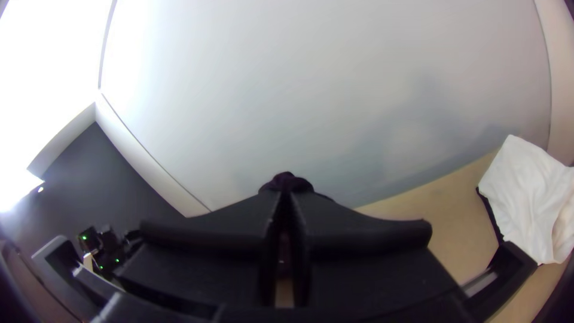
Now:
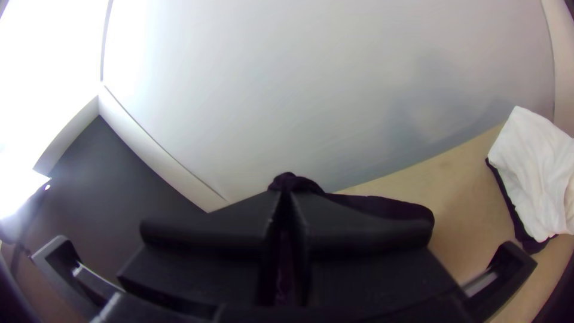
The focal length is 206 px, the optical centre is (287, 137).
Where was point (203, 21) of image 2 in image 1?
[200, 37]
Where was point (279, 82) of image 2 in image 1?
[272, 103]
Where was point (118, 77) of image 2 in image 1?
[114, 83]
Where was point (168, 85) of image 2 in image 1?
[162, 97]
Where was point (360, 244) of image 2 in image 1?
on the gripper
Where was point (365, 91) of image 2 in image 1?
[358, 117]
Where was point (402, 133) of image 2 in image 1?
[393, 159]
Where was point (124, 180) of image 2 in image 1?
[114, 186]
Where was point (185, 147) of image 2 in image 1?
[176, 159]
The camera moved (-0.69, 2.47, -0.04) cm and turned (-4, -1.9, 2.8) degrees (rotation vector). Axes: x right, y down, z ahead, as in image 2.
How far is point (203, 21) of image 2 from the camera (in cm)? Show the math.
Same point in image 1: (200, 37)
Lens distortion: too large to triangulate
Depth ~ 51.5 cm
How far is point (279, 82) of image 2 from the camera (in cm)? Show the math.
Same point in image 1: (272, 103)
Lens distortion: small
Corrected for the turn = (272, 103) rotated by (4, 1.9, -2.8) degrees = (277, 89)
Parallax in y = 89 - 82 = 7 px, too small to triangulate
Depth ~ 59.4 cm
